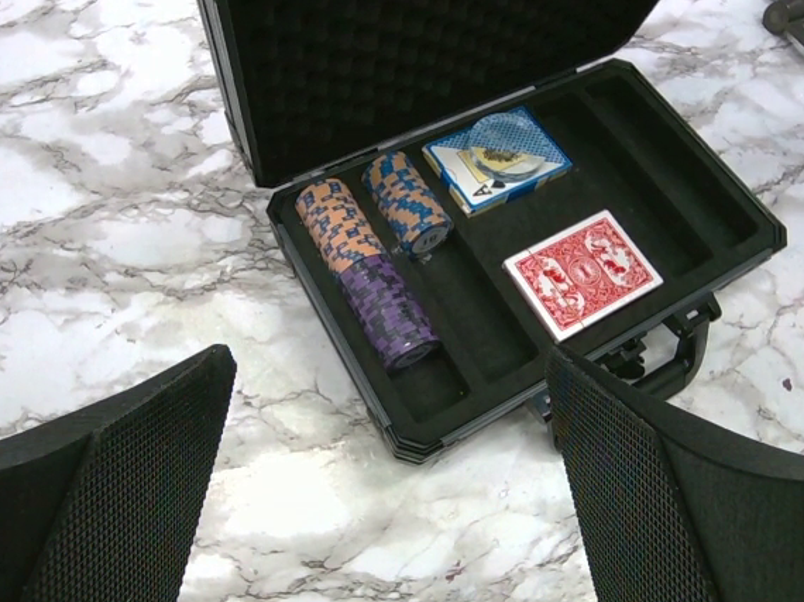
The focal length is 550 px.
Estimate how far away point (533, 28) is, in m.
0.384
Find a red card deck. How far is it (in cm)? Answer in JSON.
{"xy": [586, 271], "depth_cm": 37.2}
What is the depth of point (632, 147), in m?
0.428
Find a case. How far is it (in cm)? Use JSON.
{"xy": [354, 55], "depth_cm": 32.2}
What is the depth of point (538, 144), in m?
0.409
